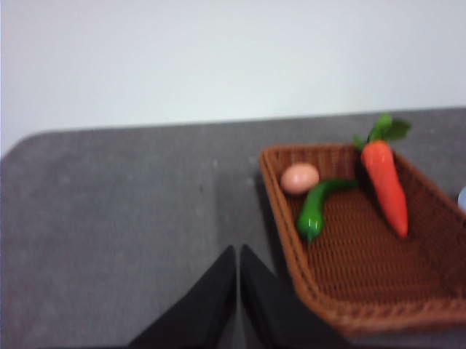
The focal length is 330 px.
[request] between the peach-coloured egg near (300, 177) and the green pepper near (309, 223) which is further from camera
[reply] Looks like the peach-coloured egg.
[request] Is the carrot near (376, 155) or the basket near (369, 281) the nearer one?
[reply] The basket is the nearer one.
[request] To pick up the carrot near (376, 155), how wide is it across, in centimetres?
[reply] Roughly 3.1 centimetres.
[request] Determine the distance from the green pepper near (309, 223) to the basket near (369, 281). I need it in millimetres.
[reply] Roughly 82 millimetres in a straight line.
